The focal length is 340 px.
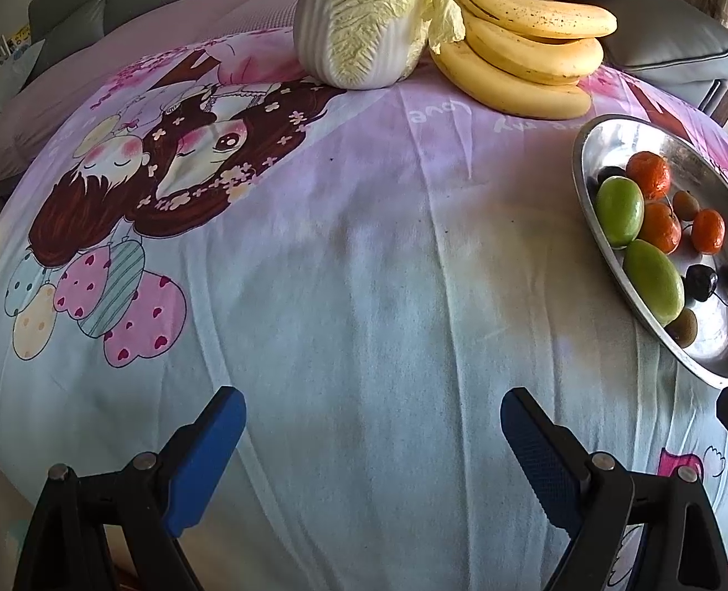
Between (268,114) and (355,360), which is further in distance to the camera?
(268,114)

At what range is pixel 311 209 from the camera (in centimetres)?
19.5

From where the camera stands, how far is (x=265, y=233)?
18.9cm

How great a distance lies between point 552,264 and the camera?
0.17 meters

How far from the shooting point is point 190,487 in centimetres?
6.8

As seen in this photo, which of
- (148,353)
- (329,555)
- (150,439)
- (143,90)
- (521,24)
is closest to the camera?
(329,555)

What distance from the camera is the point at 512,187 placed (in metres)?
0.20

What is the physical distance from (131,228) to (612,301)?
1.052 feet

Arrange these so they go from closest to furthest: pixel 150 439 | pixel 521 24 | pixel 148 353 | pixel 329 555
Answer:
1. pixel 329 555
2. pixel 150 439
3. pixel 148 353
4. pixel 521 24

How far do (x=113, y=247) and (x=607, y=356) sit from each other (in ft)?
1.06

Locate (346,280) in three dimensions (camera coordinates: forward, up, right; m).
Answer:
(0.173, 0.008, -0.009)

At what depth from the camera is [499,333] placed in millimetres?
156

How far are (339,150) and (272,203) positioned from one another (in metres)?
0.06

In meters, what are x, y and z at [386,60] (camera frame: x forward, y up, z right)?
(0.210, 0.177, 0.016)

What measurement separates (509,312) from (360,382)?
82mm

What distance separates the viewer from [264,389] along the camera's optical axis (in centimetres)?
15.0

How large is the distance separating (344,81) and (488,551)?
322 mm

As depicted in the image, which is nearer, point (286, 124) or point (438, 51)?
point (438, 51)

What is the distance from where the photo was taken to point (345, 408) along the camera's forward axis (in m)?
0.14

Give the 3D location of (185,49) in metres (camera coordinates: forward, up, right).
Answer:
(0.350, 0.362, -0.265)

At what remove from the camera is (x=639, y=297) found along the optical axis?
0.13 m

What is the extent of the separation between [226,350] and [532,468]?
0.472 ft
